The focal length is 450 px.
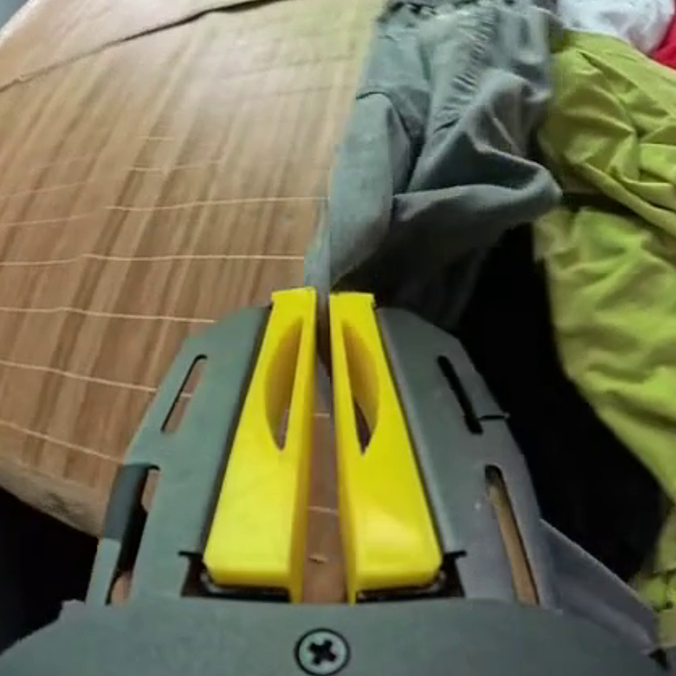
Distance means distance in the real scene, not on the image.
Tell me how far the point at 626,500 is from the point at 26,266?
667 mm

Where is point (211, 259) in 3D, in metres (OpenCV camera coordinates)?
(-0.122, -0.074, 0.418)

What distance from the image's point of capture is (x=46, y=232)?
516mm

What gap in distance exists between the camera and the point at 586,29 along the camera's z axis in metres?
0.309

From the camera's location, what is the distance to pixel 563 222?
0.281m

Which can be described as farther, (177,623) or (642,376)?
(642,376)

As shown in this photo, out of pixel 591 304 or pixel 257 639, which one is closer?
pixel 257 639

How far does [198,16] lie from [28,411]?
68.8 cm

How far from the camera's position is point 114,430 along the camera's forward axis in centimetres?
36.9

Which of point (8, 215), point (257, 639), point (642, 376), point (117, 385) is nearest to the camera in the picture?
point (257, 639)

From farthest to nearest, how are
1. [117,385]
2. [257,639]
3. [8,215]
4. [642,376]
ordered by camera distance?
[8,215]
[117,385]
[642,376]
[257,639]

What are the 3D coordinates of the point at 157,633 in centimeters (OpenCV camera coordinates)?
(-2.3, 3.8, 4.8)

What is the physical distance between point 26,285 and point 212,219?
0.272 meters

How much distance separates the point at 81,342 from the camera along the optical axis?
422 millimetres

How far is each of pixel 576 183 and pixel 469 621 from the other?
0.318m

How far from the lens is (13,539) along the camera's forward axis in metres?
0.419

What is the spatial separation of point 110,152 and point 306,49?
301 mm

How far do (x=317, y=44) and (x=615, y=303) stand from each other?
0.494 meters

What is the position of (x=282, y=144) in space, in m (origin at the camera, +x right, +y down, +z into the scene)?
(-0.060, -0.206, 0.454)

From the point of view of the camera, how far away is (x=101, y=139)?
56.5 cm

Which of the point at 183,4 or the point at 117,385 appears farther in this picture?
the point at 183,4

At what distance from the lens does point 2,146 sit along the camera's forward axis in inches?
26.56

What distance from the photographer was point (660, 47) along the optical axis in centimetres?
29.9
